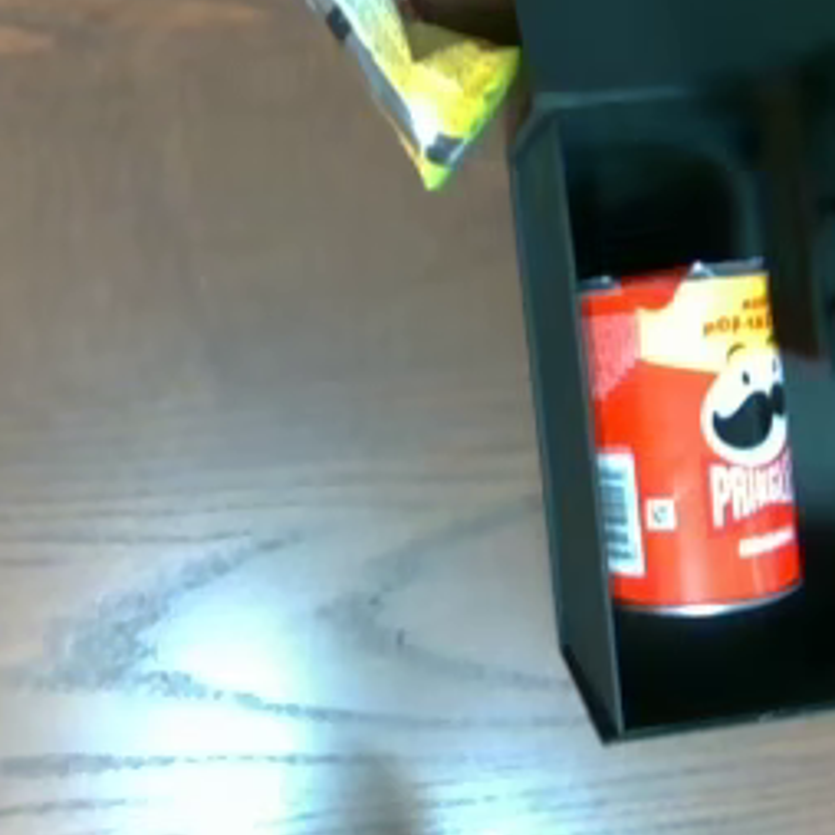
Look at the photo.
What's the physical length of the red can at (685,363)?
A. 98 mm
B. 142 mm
A
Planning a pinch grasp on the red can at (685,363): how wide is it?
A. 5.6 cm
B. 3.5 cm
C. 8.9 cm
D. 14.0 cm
A
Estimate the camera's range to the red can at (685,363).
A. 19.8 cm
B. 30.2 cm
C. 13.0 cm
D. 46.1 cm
B
